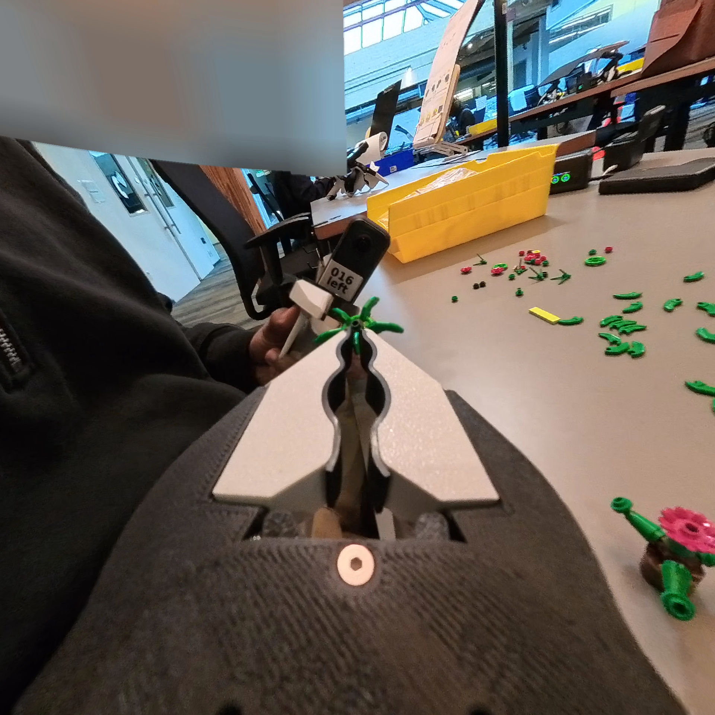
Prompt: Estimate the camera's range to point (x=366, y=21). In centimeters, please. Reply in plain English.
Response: Roughly 493.3 centimetres from the viewpoint.

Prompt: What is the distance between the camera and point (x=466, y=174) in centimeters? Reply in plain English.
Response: Maybe 58.9 centimetres.

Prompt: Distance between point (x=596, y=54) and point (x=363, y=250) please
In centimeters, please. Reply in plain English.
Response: It's about 293.2 centimetres.

